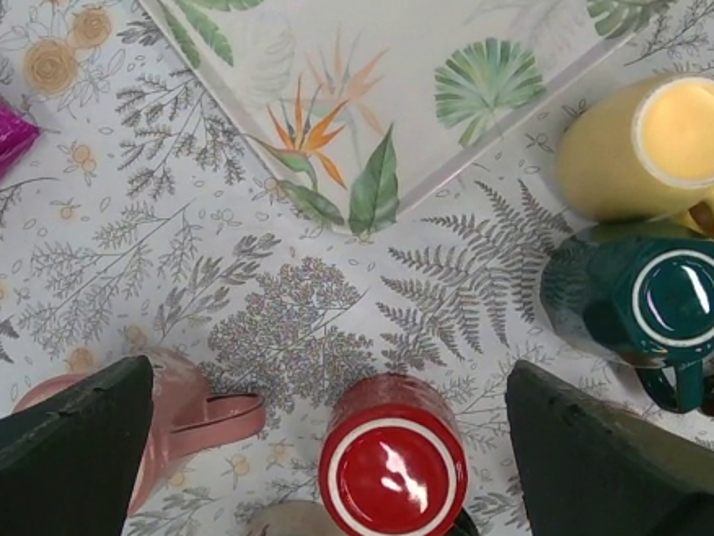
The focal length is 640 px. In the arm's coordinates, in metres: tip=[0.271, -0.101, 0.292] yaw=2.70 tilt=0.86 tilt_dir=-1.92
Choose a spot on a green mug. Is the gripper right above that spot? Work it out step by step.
Green mug: at (644, 295)
Going straight down, the gripper lands at: (369, 316)
Gap right in the image ≈ 0.135 m
Gap up in the image ≈ 0.018 m
Image right, in the arm's axes = (cos(yaw), sin(yaw)) = (cos(2.70), sin(2.70)) = (-0.904, 0.427)
Image up, in the arm's axes = (-sin(yaw), cos(yaw)) = (-0.427, -0.904)
Move = gap right · image right + gap up · image up = 0.135 · (-0.904, 0.427) + 0.018 · (-0.427, -0.904) = (-0.130, 0.041) m
Goal = tip + move = (0.271, -0.101) + (-0.130, 0.041) = (0.141, -0.060) m
Distance to move = √((-0.130)² + 0.041²) = 0.136 m
Lined up (within 0.02 m)? 0.136 ≥ 0.02, so no
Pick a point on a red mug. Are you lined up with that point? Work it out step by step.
Red mug: at (393, 470)
Going straight down, the gripper lands at: (369, 316)
Gap right in the image ≈ 0.017 m
Gap up in the image ≈ -0.079 m
Image right, in the arm's axes = (cos(yaw), sin(yaw)) = (cos(2.70), sin(2.70)) = (-0.904, 0.427)
Image up, in the arm's axes = (-sin(yaw), cos(yaw)) = (-0.427, -0.904)
Move = gap right · image right + gap up · image up = 0.017 · (-0.904, 0.427) + (-0.079) · (-0.427, -0.904) = (0.018, 0.079) m
Goal = tip + move = (0.271, -0.101) + (0.018, 0.079) = (0.289, -0.022) m
Distance to move = √(0.018² + 0.079²) = 0.081 m
Lined up (within 0.02 m)? 0.081 ≥ 0.02, so no
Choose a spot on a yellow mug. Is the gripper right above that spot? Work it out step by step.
Yellow mug: at (654, 152)
Going straight down, the gripper lands at: (369, 316)
Gap right in the image ≈ 0.142 m
Gap up in the image ≈ 0.088 m
Image right, in the arm's axes = (cos(yaw), sin(yaw)) = (cos(2.70), sin(2.70)) = (-0.904, 0.427)
Image up, in the arm's axes = (-sin(yaw), cos(yaw)) = (-0.427, -0.904)
Move = gap right · image right + gap up · image up = 0.142 · (-0.904, 0.427) + 0.088 · (-0.427, -0.904) = (-0.166, -0.019) m
Goal = tip + move = (0.271, -0.101) + (-0.166, -0.019) = (0.105, -0.120) m
Distance to move = √((-0.166)² + (-0.019)²) = 0.167 m
Lined up (within 0.02 m)? 0.167 ≥ 0.02, so no
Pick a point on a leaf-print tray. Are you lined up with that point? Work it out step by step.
Leaf-print tray: at (372, 35)
Going straight down, the gripper lands at: (369, 316)
Gap right in the image ≈ -0.001 m
Gap up in the image ≈ 0.185 m
Image right, in the arm's axes = (cos(yaw), sin(yaw)) = (cos(2.70), sin(2.70)) = (-0.904, 0.427)
Image up, in the arm's axes = (-sin(yaw), cos(yaw)) = (-0.427, -0.904)
Move = gap right · image right + gap up · image up = -0.001 · (-0.904, 0.427) + 0.185 · (-0.427, -0.904) = (-0.078, -0.168) m
Goal = tip + move = (0.271, -0.101) + (-0.078, -0.168) = (0.193, -0.269) m
Distance to move = √((-0.078)² + (-0.168)²) = 0.185 m
Lined up (within 0.02 m)? 0.185 ≥ 0.02, so no
